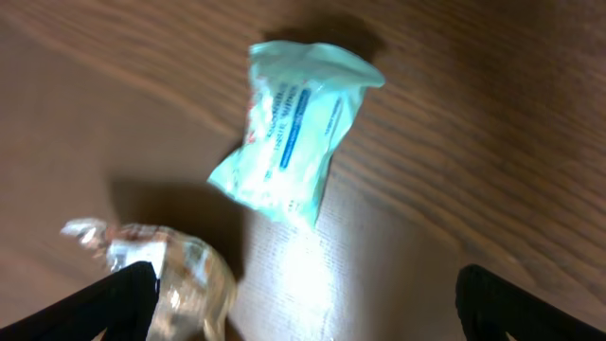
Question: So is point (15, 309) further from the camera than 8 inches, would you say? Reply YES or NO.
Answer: YES

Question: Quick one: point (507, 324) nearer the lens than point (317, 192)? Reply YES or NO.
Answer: YES

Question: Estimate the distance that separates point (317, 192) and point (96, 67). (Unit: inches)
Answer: 7.6 inches

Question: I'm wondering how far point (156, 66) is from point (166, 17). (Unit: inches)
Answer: 1.4 inches

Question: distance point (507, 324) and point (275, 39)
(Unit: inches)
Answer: 7.8 inches

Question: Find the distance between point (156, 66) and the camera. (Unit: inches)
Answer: 8.8 inches

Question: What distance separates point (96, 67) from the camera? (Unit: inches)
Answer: 9.1 inches

